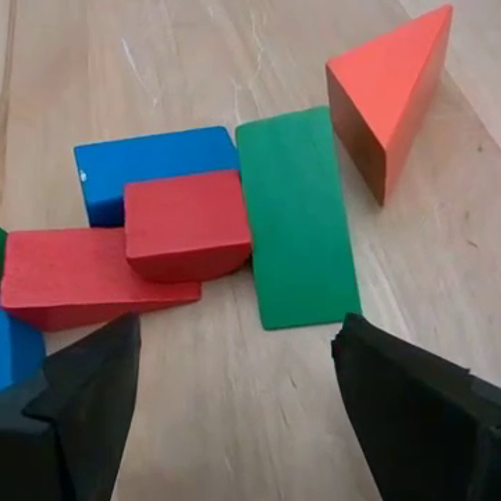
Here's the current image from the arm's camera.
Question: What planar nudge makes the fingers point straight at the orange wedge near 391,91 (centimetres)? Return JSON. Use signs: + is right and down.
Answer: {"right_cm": 4.5, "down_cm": -5.4}

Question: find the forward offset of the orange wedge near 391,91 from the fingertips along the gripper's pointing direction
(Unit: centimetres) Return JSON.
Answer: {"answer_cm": 4.3}

